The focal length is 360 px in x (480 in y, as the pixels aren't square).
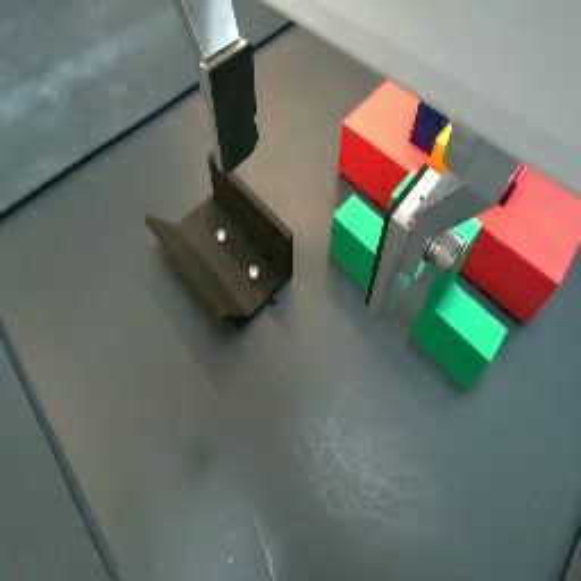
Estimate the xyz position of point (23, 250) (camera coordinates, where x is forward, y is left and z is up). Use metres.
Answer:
(0.374, 0.277, 0.032)

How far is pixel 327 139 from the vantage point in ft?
1.469

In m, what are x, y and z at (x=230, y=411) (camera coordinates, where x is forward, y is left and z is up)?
(0.299, 0.045, -0.077)

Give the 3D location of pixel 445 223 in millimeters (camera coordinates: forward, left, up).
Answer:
(99, -45, 14)

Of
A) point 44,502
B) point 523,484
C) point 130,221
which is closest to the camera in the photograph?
point 44,502

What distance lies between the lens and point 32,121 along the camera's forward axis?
0.402m

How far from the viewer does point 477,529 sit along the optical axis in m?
0.260

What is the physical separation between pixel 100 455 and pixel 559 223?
0.423 meters

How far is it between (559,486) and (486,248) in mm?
154

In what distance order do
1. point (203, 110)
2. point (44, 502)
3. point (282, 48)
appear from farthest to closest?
point (282, 48) > point (203, 110) > point (44, 502)

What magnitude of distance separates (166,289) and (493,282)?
31.5 cm

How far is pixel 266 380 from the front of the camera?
311mm

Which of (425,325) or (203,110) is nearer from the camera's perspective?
(425,325)

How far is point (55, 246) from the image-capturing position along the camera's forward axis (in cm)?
37.6

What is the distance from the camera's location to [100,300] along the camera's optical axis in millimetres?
346

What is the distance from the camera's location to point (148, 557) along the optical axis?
0.254 m

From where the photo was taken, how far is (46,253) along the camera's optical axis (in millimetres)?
372

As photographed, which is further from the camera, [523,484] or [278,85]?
[278,85]

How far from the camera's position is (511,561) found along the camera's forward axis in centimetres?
25.2

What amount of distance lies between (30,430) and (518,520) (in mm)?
380

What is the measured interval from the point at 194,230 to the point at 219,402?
14.7 centimetres

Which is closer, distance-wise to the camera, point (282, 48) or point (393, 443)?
point (393, 443)

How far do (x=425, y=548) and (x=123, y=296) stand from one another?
12.17 inches
